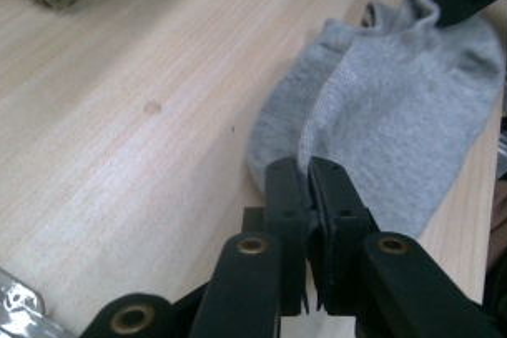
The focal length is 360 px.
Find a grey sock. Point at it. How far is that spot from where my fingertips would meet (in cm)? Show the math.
Where the fingertips would meet: pixel (298, 188), depth ≈ 11.4 cm
Grey sock: pixel (389, 122), depth ≈ 15.4 cm
Ahead = object depth - fingertip depth = 15.4 - 11.4 = 4.0 cm
Right of the fingertips ≈ 4.2 cm
Down from the fingertips ≈ -2.6 cm
Distance = sqrt(ahead^2 + right^2 + down^2) = sqrt(4.0^2 + 4.2^2 + (-2.6)^2) = 6.4 cm
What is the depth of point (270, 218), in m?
0.078
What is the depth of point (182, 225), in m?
0.118
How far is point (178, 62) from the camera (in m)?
0.146
